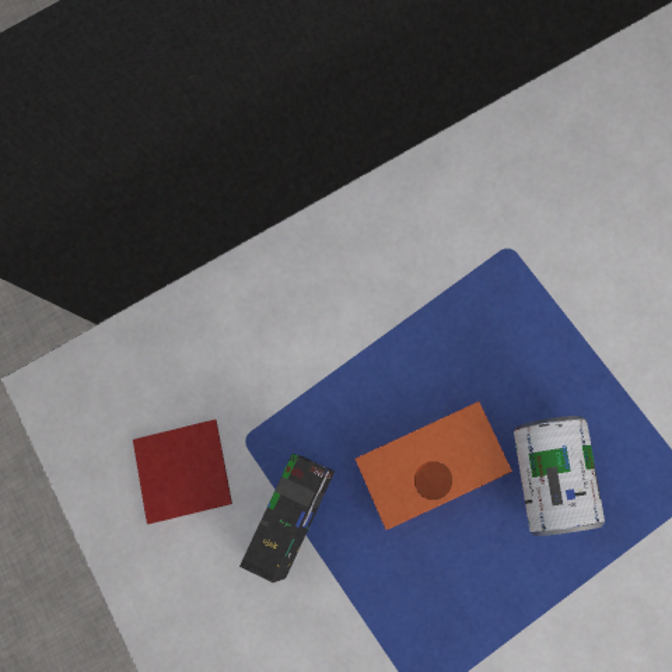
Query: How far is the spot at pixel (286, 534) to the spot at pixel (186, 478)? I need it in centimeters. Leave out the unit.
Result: 14
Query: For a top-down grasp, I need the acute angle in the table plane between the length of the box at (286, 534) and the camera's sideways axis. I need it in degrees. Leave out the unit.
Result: 65
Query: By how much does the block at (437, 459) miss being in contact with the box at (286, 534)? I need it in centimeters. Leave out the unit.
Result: 3
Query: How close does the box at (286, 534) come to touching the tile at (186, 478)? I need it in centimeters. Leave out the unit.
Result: 5
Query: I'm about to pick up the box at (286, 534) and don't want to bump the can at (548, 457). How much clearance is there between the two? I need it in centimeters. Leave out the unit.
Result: 19
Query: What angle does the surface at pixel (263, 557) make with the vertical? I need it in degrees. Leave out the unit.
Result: 90
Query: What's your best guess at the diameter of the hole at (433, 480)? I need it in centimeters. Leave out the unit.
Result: 4
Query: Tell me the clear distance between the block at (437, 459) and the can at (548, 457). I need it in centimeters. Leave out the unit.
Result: 1
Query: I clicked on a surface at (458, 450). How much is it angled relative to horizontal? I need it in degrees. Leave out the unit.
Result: 0
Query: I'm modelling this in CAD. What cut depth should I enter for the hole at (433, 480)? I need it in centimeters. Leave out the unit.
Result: 2
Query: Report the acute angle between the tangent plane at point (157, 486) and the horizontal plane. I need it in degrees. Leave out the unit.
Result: 0
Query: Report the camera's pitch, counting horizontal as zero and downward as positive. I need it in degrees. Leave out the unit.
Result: 75
